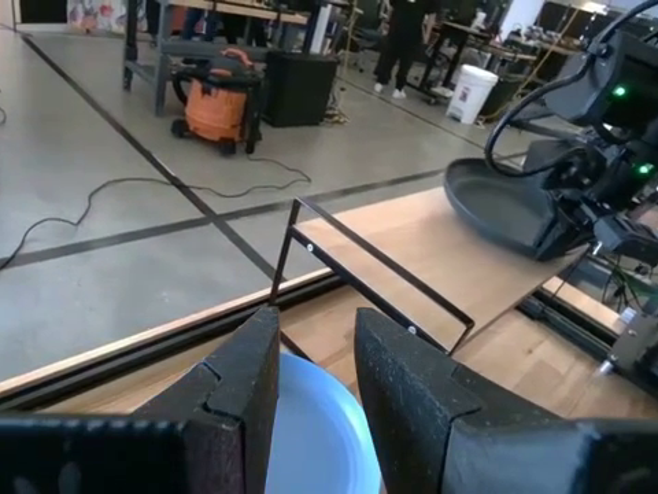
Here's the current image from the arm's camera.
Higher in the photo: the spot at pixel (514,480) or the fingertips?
the fingertips
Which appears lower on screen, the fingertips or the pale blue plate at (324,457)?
the pale blue plate at (324,457)
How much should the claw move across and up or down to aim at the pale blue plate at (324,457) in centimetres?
right 3 centimetres, down 26 centimetres
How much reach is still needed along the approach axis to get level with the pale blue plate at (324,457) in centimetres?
roughly 22 centimetres
